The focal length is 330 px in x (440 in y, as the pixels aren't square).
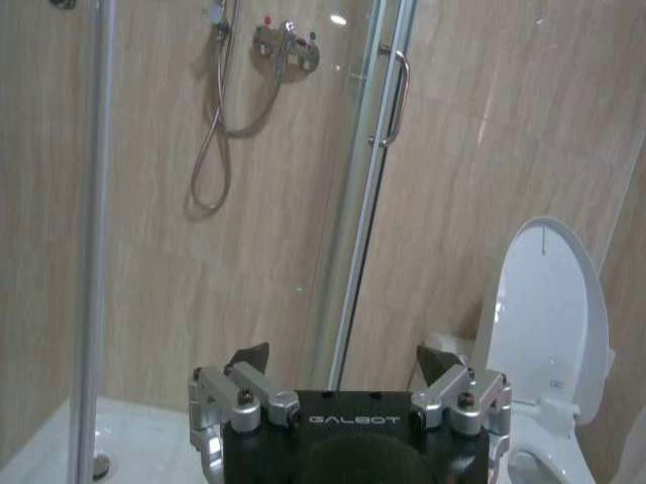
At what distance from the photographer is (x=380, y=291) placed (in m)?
1.211

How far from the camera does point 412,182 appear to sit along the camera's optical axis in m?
1.174

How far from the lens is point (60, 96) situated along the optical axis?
889 millimetres

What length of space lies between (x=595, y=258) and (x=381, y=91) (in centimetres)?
119.9

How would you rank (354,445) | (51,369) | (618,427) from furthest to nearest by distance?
1. (618,427)
2. (51,369)
3. (354,445)

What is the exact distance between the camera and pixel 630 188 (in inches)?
51.79

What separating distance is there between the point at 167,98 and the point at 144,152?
0.481 feet

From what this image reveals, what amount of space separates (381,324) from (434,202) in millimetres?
389

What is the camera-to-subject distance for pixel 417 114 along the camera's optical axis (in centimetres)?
114.6

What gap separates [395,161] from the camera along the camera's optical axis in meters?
1.150

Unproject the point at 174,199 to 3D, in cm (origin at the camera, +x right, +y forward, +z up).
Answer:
(-49.9, 106.5, 11.5)

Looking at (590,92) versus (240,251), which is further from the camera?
(590,92)

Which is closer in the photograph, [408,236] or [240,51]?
[240,51]

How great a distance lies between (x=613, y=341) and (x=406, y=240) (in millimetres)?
889

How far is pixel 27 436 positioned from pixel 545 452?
154.5 cm

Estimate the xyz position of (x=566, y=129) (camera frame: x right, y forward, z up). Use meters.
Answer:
(0.909, 1.244, 0.334)

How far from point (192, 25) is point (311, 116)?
0.415 m

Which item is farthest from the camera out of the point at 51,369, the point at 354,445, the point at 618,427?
the point at 618,427

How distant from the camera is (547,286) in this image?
3.331 ft

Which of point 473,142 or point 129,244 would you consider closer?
point 129,244

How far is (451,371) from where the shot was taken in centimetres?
15.2

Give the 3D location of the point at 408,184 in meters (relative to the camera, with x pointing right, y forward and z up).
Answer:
(0.286, 1.173, 0.167)

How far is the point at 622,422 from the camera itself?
1210mm
